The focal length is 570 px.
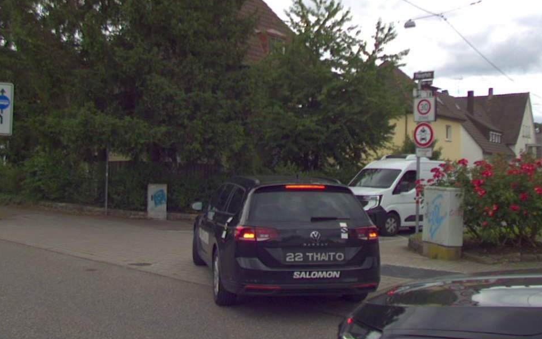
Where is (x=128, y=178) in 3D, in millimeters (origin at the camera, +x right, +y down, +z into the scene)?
(-4630, 297, 18175)

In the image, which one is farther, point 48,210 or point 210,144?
point 48,210

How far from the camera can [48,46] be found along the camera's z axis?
18352 mm

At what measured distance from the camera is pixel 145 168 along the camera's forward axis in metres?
18.4

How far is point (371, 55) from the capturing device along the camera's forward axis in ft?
80.7

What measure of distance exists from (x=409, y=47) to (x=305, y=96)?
16.3ft

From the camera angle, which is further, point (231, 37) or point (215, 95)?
point (231, 37)

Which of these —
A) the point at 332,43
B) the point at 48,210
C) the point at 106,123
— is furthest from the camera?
the point at 332,43

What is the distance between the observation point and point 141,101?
18.1m

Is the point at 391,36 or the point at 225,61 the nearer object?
the point at 225,61

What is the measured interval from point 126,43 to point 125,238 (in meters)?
7.78

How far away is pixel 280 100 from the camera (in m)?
25.9

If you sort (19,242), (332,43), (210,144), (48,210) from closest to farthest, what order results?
(19,242), (210,144), (48,210), (332,43)

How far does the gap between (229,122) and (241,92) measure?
4.58ft

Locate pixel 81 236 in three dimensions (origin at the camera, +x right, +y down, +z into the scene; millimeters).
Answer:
(-4294, 1482, 12697)

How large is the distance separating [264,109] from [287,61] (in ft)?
22.6

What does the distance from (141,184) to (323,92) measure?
8958mm

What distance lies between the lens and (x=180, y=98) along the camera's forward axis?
16.6 metres

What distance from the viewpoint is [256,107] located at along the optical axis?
62.5 ft

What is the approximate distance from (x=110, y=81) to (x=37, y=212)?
16.6ft

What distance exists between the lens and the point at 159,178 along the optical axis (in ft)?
61.1

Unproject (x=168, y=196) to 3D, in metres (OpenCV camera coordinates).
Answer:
(-3.38, 0.85, 18.61)

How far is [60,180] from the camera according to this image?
1895cm
